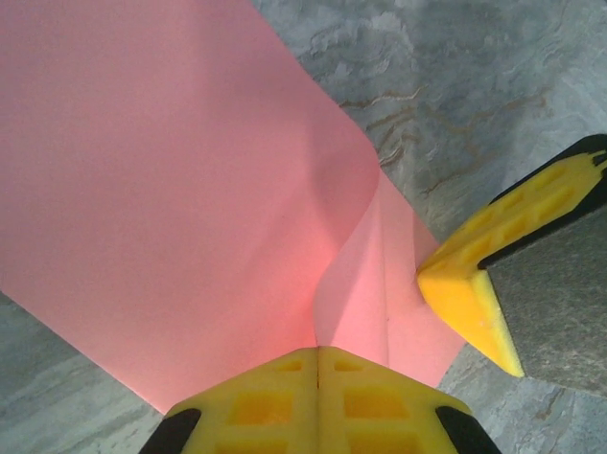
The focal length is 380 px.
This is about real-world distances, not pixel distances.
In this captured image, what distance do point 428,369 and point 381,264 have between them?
44 millimetres

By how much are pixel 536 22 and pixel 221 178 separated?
161mm

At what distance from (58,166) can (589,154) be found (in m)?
0.139

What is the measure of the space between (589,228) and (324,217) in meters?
0.068

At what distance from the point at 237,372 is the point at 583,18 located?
0.735ft

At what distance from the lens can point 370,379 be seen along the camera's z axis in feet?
0.238

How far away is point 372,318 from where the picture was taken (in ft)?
0.413

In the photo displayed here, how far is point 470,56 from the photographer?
149 millimetres

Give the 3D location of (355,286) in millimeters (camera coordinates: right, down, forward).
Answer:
(17, 20, 124)

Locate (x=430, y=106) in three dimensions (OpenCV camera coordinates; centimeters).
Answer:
(4.7, -4.5, 13.9)

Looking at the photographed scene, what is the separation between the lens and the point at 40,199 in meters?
0.089

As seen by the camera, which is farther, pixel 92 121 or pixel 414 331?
pixel 414 331

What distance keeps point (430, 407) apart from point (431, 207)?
0.292 feet

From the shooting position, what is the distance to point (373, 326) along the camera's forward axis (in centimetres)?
12.6

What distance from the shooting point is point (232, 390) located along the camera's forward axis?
0.070 meters

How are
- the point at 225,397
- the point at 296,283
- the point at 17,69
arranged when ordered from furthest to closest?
1. the point at 296,283
2. the point at 17,69
3. the point at 225,397

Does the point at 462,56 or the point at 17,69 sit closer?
the point at 17,69

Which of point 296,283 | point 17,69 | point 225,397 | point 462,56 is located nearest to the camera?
point 225,397

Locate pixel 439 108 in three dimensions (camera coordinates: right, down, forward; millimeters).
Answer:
(52, -45, 141)

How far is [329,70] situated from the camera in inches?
4.80

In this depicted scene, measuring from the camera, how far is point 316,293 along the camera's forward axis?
0.119m

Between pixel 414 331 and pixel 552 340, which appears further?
pixel 414 331

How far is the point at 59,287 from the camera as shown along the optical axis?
90mm
